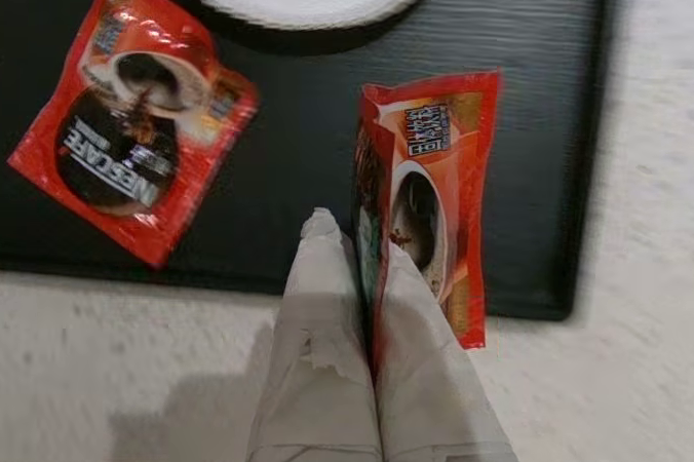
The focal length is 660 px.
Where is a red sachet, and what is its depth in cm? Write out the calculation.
Pixel: (147, 112)
Opposite edges: (78, 214), (192, 17)
Apparent span = √((192 - 78)² + (214 - 17)²) = 228 px
True span ≈ 7.4 cm
Distance from the camera = focal length × true span / apparent span = 660 × 7.4 / 228 = 21.4 cm
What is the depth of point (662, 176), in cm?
21.1
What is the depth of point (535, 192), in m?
0.21
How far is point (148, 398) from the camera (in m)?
0.25
